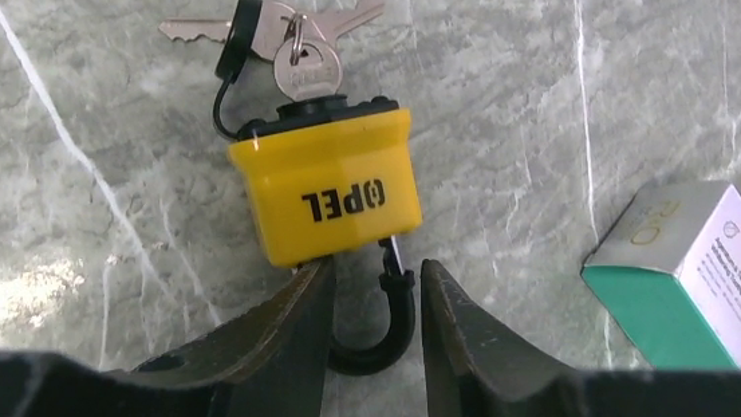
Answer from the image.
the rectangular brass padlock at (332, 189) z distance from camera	136 mm
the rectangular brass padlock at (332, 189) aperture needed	44 mm
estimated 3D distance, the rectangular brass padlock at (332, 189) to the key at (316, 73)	37 mm
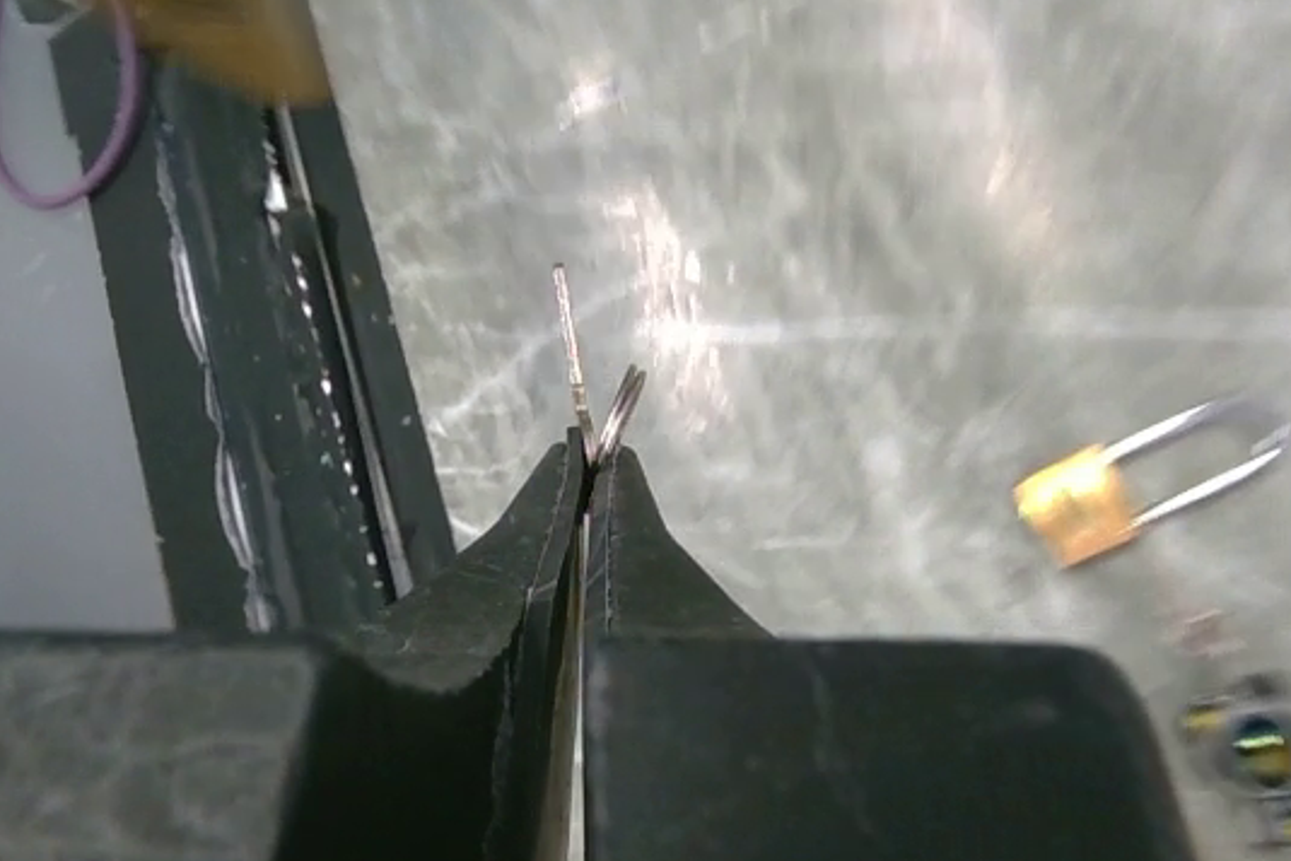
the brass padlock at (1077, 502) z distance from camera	295 mm
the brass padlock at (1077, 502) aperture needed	25 mm
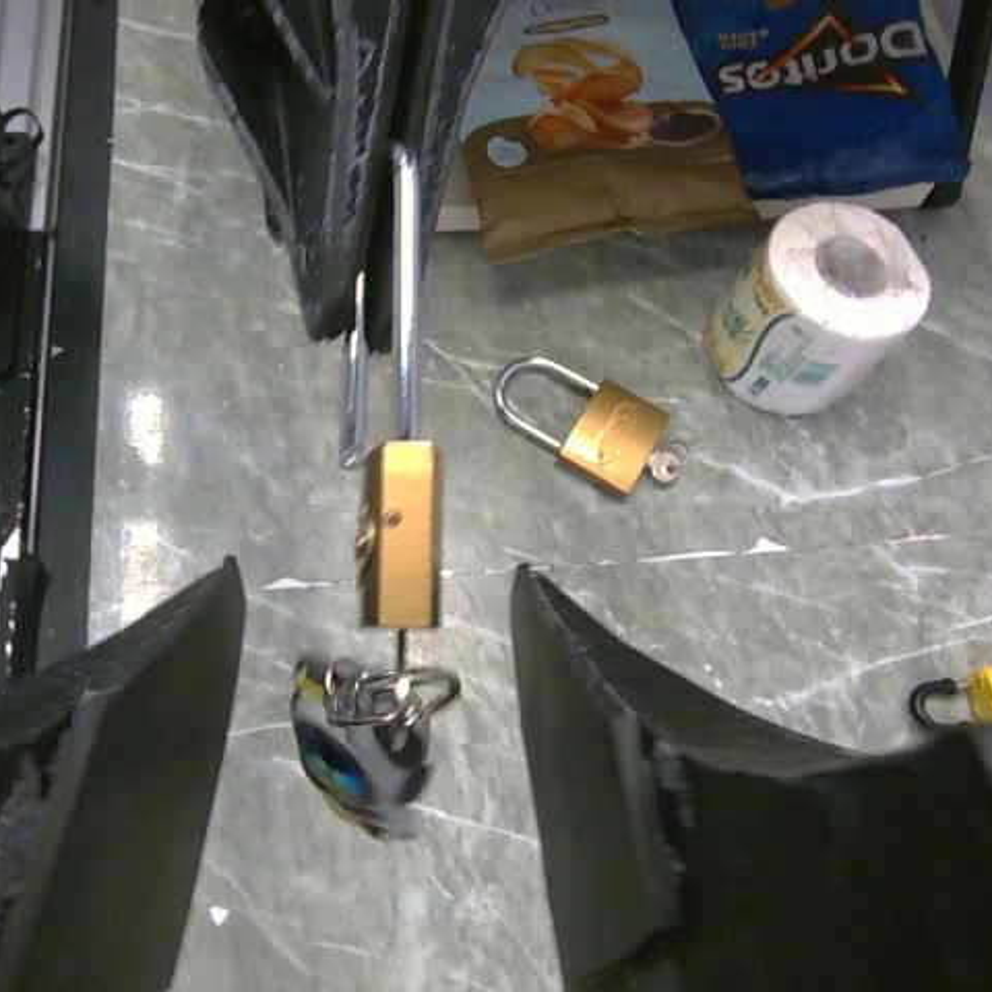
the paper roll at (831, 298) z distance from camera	470 mm
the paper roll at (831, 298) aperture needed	93 mm
